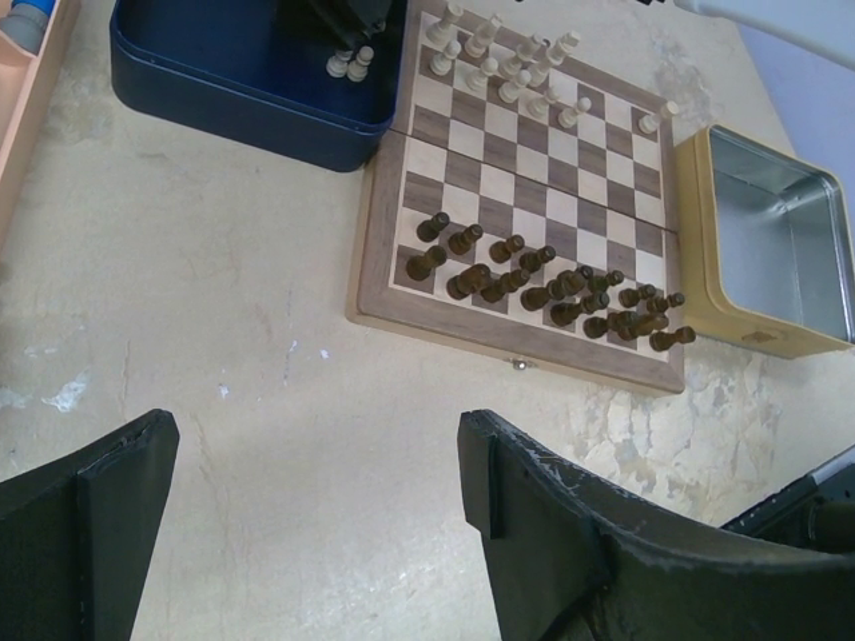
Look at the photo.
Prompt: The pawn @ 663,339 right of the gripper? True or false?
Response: True.

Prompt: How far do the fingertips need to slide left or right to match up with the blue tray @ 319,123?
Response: Left: 1.4 cm.

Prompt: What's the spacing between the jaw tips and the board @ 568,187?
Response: Approx. 39.7 cm.

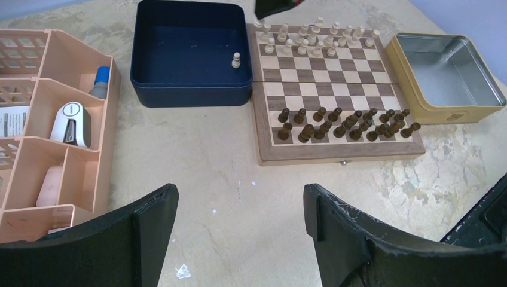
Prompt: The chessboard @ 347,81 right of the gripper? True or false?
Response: True.

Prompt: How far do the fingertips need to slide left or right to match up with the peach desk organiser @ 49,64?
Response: Left: 26.2 cm.

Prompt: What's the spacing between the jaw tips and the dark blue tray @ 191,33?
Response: Approx. 44.0 cm.

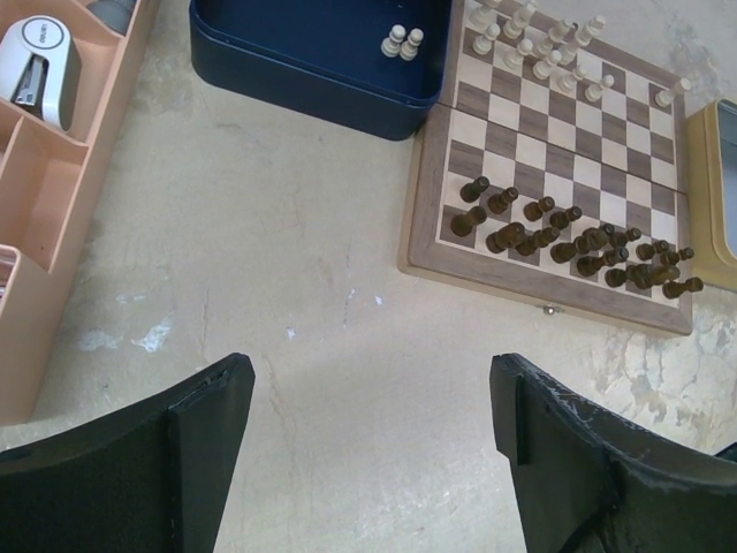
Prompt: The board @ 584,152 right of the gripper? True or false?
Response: True.

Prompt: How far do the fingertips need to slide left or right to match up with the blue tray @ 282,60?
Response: Left: 7.5 cm.

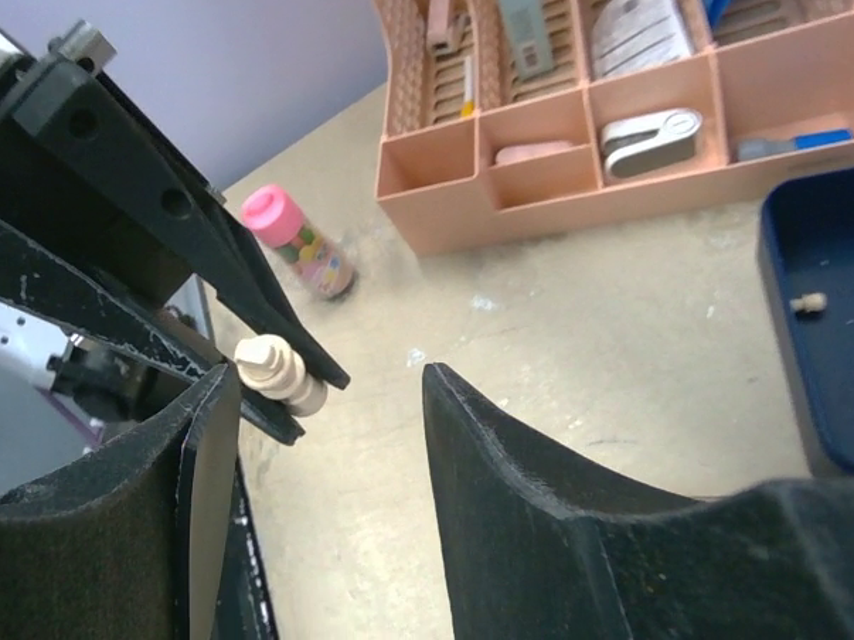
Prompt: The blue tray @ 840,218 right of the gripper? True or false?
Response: True.

